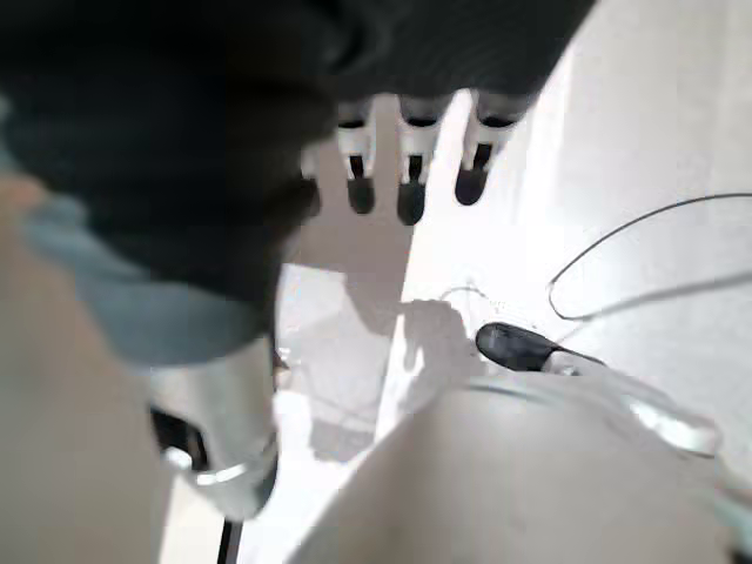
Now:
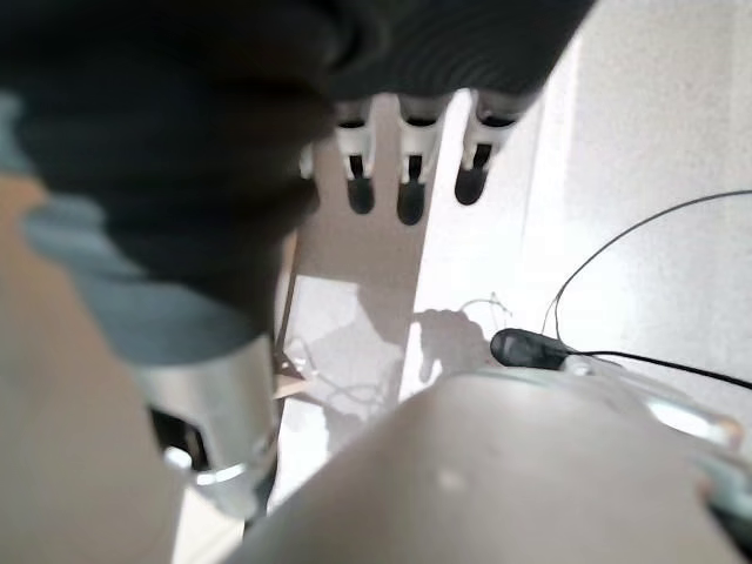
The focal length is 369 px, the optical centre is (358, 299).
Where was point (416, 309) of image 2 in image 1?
[403, 300]
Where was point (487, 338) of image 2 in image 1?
[470, 330]
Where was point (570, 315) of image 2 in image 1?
[556, 311]
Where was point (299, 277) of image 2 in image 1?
[284, 266]
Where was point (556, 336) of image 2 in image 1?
[539, 331]
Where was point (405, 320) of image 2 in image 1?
[392, 312]
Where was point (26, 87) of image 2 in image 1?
on the gripper
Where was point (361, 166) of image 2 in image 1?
on the gripper
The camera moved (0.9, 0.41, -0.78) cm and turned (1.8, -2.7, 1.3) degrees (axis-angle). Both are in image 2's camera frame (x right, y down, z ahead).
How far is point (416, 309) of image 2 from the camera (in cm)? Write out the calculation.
In image 1: (403, 300)
Lens distortion: small
Corrected for the turn = (403, 300) rotated by (-1.8, 2.7, -1.3) degrees = (421, 310)
Parallax in x = 421 - 416 = 5 px, too small to triangulate
Depth by eye ≈ 65.2 cm
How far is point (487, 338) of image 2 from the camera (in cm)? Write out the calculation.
In image 1: (470, 330)
Lens distortion: small
Corrected for the turn = (470, 330) rotated by (-1.8, 2.7, -1.3) degrees = (490, 339)
Parallax in x = 490 - 487 = 3 px, too small to triangulate
Depth by eye ≈ 59.9 cm
